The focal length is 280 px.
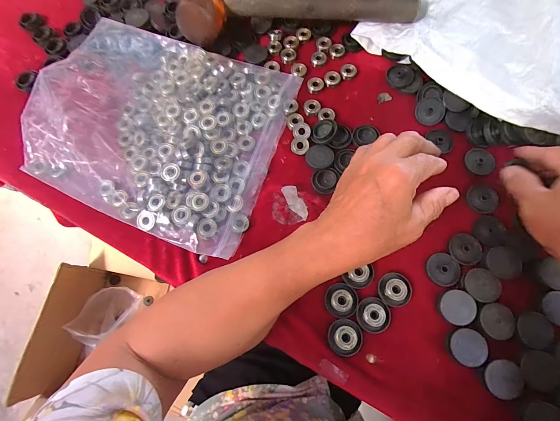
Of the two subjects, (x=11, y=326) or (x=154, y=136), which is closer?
(x=154, y=136)

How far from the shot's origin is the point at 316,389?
38.3 centimetres

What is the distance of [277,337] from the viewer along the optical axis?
0.287m

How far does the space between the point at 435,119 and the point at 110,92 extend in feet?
1.321

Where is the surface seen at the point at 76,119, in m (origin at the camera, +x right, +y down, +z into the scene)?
(-0.234, -0.104, 0.325)

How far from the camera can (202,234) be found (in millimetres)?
304

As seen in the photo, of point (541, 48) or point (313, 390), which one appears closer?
point (541, 48)

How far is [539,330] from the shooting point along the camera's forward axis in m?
0.263

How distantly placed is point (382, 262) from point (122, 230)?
294 mm

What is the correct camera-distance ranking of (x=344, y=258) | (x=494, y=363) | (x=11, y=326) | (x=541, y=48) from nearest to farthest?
(x=344, y=258) → (x=494, y=363) → (x=541, y=48) → (x=11, y=326)

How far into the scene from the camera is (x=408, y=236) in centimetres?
21.8

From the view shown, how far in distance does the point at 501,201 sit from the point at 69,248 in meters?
1.329

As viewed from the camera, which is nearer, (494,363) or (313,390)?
(494,363)

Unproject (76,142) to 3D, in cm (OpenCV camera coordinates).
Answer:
(-22.8, -7.6, 31.7)

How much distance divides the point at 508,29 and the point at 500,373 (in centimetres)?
35.9

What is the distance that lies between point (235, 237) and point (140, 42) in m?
0.298

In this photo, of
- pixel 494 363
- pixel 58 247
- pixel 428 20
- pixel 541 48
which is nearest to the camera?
pixel 494 363

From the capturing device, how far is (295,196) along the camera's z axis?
1.068 feet

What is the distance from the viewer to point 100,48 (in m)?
0.370

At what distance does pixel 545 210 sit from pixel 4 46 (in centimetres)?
70.6

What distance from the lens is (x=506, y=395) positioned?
0.810ft

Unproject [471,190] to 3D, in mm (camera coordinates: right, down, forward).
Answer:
(219, -23, 319)

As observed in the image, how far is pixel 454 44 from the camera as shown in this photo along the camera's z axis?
32.7 centimetres
